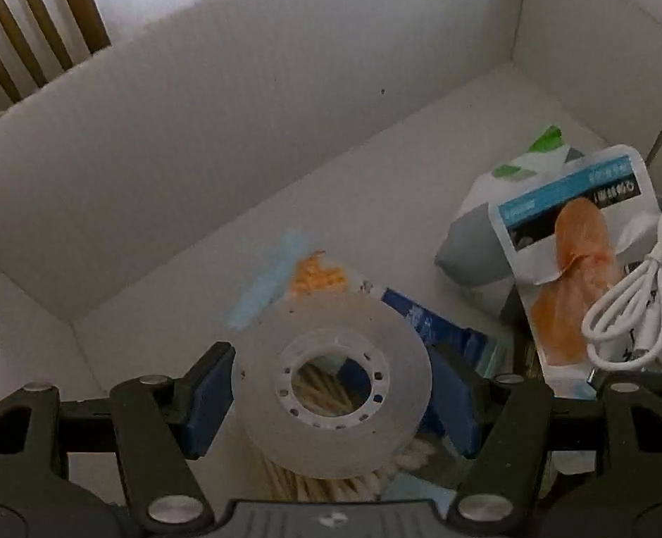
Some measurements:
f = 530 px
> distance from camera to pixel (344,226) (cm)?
23.7
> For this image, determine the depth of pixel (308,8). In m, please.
0.175
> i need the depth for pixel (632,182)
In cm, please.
17.5
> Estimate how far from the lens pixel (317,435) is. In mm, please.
145
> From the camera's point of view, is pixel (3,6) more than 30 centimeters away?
Yes.
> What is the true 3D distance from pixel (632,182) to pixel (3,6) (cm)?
87.4
